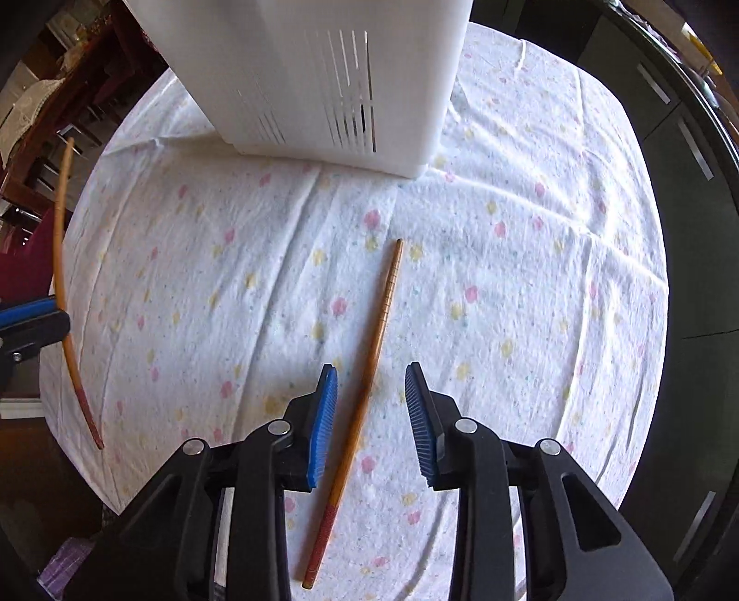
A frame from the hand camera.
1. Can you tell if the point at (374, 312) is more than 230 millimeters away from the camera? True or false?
False.
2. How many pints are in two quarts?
There are four pints in two quarts.
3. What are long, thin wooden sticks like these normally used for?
Picking up food, as chopsticks
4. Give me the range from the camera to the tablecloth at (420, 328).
140 millimeters.
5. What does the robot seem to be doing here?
Picking up the wooden sticks, perhaps to put them in the white container
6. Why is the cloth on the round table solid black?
It isn't black; the cloth is white with small coloured spots.
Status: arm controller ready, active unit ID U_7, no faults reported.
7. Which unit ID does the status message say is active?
U_7
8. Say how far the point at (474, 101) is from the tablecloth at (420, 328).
175 millimeters.
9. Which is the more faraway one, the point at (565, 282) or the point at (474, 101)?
The point at (474, 101).
